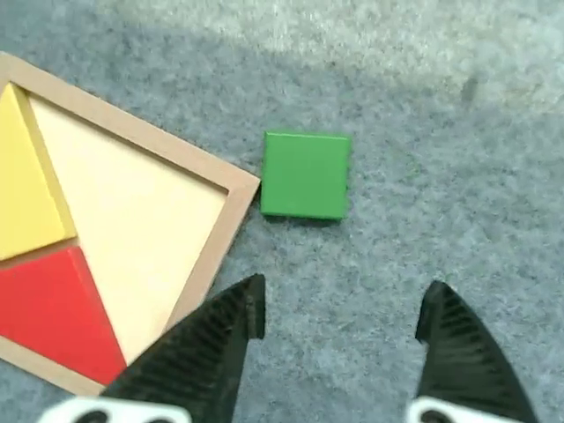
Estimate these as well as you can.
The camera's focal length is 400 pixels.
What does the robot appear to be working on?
Probably a shape puzzle
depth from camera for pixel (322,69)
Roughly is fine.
17 centimetres
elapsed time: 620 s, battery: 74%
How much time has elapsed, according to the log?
620 s
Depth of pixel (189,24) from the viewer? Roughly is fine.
17 centimetres
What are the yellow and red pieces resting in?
They are resting in a shallow tray with a wooden frame.
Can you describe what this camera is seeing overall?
A wooden-framed tray holding a yellow piece and a red piece sits at the left on a mottled grey surface. A green square block lies just outside the tray's corner. Two dark gripper fingers reach in from the bottom of the view.
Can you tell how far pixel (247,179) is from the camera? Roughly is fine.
17 centimetres
